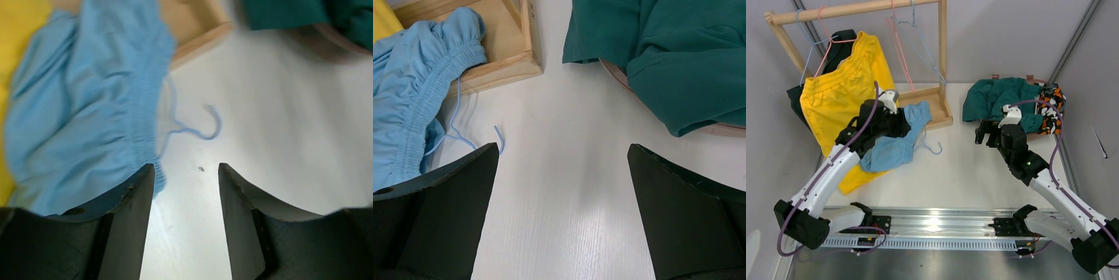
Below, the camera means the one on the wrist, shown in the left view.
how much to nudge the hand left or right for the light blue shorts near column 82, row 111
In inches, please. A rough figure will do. Maybe 6 in to the left.
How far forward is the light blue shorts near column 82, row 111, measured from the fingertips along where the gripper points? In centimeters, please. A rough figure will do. About 15 cm, forward only.
